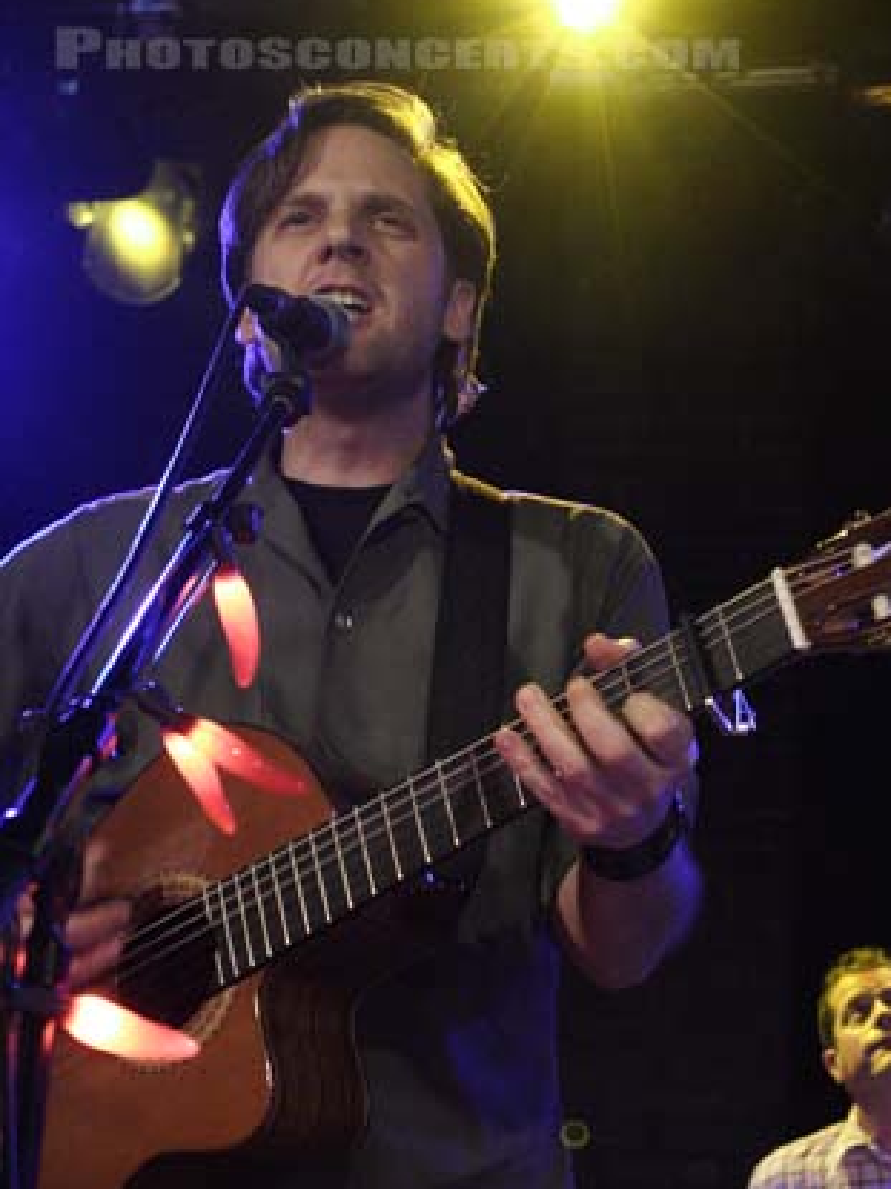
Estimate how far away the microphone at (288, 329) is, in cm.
226.2
